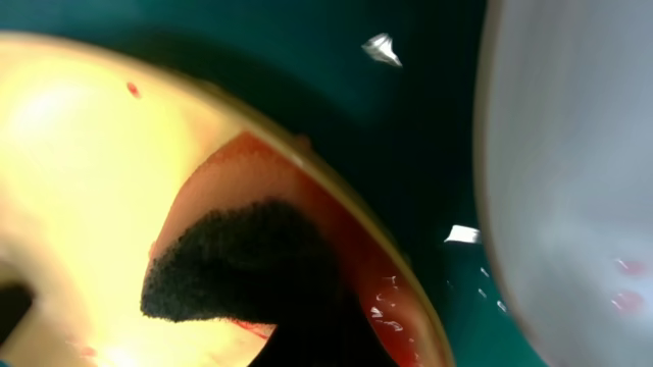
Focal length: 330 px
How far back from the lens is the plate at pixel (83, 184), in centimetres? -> Roughly 10.4 cm.
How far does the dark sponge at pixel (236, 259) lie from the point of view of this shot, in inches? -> Maybe 3.1 in.
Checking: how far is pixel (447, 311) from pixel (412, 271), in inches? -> Roughly 0.7 in in a straight line.
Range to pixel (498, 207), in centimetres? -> Close to 7.4 cm.
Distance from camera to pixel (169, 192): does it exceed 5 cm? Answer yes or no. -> Yes
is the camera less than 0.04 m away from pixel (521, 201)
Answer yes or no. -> No
